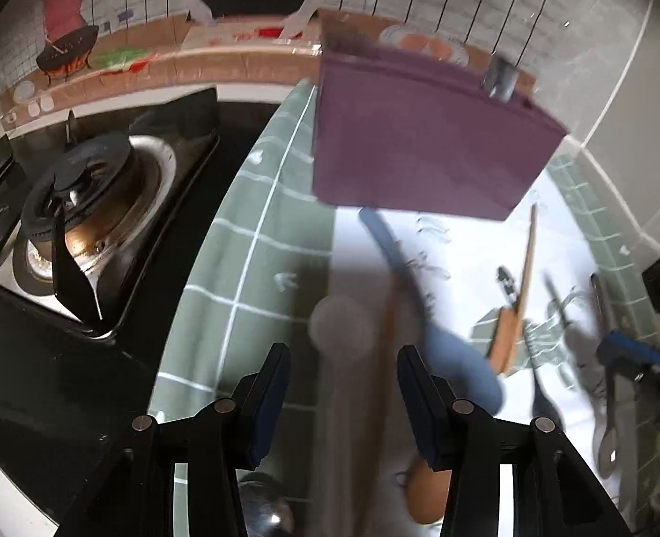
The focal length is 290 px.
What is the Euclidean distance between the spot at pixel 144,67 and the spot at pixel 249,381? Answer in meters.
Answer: About 0.475 metres
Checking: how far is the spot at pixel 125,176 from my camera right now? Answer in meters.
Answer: About 0.161 metres
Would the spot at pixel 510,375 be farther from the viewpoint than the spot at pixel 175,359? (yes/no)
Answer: Yes
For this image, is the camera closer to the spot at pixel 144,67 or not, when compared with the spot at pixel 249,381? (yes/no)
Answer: No
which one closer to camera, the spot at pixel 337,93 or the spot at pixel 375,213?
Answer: The spot at pixel 337,93
